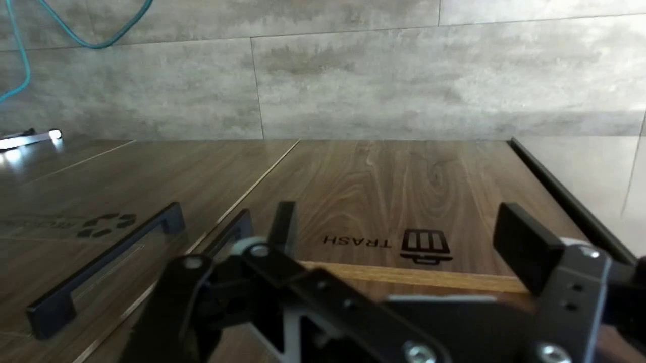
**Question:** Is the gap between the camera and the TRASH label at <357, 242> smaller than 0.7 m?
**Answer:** Yes

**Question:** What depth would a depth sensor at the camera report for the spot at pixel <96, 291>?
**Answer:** 0.391 m

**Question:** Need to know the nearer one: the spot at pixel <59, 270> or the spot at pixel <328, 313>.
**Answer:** The spot at pixel <328, 313>

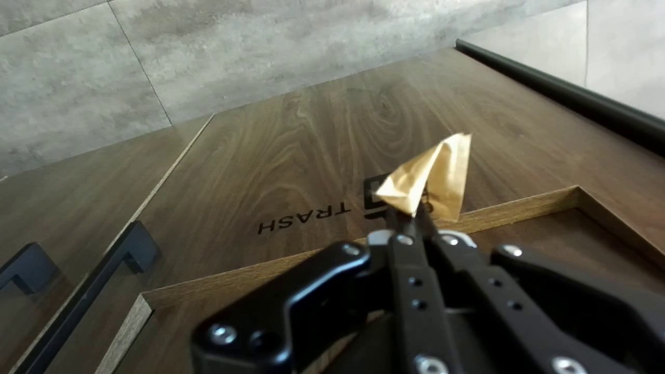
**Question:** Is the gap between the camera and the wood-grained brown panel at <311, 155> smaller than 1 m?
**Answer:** Yes

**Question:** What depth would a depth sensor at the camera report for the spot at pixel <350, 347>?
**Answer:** 0.085 m

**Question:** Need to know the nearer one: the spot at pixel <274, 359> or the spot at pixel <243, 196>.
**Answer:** The spot at pixel <274, 359>

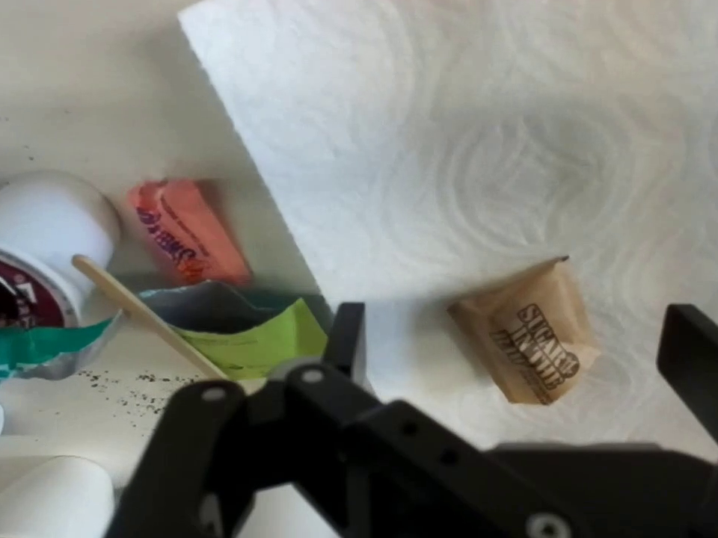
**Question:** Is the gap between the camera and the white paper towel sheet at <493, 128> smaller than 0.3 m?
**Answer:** Yes

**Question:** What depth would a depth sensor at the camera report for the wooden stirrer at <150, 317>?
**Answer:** 0.182 m

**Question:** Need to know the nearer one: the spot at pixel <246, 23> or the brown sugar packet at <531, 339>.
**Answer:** The spot at pixel <246, 23>

